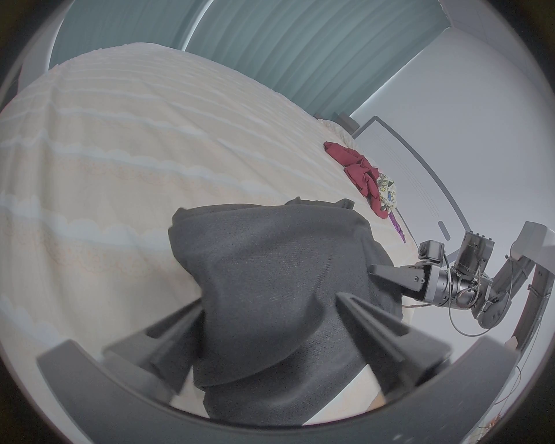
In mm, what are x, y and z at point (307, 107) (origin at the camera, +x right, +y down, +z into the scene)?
(337, -1252, 1383)

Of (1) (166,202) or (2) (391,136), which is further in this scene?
(2) (391,136)

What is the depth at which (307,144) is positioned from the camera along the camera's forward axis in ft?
1.428

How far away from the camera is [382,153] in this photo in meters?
1.144

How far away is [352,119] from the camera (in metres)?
1.456

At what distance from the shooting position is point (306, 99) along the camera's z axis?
1.279 metres

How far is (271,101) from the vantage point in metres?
0.553

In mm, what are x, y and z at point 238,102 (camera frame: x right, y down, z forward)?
(-98, -312, 321)

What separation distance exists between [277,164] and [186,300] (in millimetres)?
225

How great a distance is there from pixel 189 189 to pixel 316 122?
47.31 inches

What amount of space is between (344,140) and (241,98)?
1.014m

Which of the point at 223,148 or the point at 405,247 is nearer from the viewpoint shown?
the point at 223,148

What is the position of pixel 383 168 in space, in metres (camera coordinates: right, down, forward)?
(0.968, -0.482, 1.137)

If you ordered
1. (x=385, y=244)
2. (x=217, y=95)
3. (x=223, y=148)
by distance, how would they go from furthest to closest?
(x=385, y=244), (x=217, y=95), (x=223, y=148)

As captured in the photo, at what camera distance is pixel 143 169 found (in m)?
0.101

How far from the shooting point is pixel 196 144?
0.155m

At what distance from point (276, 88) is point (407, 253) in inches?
64.39

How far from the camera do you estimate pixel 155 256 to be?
7.9 cm

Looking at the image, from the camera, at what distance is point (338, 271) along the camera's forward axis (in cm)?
14.9

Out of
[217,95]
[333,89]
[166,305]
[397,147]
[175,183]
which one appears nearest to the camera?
[166,305]

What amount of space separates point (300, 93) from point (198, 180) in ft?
5.508

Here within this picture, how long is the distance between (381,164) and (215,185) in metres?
1.521

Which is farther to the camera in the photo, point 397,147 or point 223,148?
point 397,147
